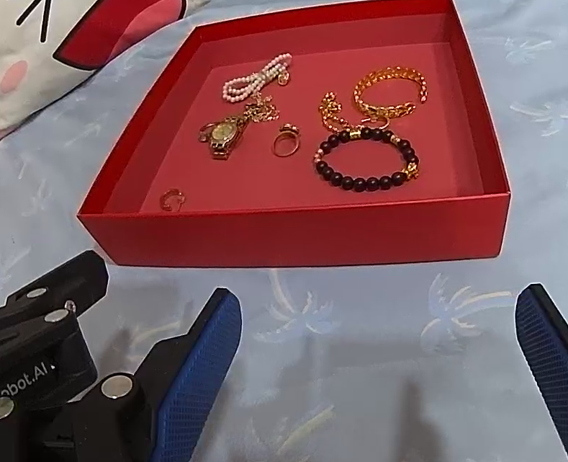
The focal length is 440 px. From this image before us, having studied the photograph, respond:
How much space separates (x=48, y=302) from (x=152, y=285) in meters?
0.147

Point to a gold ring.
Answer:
[286,142]

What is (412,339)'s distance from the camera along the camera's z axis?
20.5cm

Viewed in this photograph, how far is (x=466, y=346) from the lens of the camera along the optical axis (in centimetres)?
19.4

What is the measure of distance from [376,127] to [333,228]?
0.401 feet

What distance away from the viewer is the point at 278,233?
0.225 m

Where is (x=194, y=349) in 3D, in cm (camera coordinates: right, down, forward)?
(-2.0, 2.6, 9.5)

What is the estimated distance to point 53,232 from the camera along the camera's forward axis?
324mm

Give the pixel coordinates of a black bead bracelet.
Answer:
[366,162]

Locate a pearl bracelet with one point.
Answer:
(254, 79)

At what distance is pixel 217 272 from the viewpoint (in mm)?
262

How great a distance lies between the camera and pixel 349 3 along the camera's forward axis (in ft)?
1.144

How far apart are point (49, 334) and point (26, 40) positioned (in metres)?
0.465

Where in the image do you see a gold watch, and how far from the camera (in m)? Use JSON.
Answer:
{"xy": [225, 133], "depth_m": 0.323}

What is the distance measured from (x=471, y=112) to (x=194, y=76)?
0.816 ft

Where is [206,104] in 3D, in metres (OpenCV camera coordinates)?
(-0.071, -0.109, 0.381)

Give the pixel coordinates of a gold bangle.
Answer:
(391,94)

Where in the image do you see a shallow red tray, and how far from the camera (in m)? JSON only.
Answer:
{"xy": [304, 234], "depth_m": 0.223}

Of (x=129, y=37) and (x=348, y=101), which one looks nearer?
(x=348, y=101)

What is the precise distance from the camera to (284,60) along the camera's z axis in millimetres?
375

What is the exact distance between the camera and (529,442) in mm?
156

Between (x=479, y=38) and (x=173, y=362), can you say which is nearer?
(x=173, y=362)

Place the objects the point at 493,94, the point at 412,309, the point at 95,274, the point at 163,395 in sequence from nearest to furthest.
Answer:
the point at 163,395
the point at 95,274
the point at 412,309
the point at 493,94
